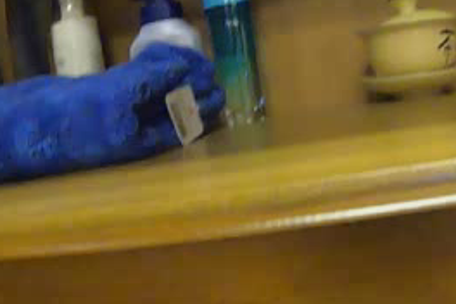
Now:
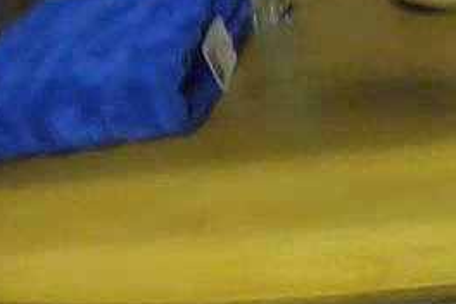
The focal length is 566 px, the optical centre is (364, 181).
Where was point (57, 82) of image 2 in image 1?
[25, 104]
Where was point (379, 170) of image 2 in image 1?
[300, 145]
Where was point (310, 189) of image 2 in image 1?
[227, 160]
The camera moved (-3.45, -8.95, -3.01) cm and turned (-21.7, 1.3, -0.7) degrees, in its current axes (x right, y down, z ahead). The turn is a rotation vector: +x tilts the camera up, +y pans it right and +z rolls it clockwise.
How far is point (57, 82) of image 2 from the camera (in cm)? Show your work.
Match in image 1: (25, 104)
Lens distortion: too large to triangulate
Estimated depth ≈ 26.9 cm
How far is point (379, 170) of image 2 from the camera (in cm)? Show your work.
Match in image 1: (300, 145)
Lens distortion: too large to triangulate
Estimated depth ≈ 22.5 cm
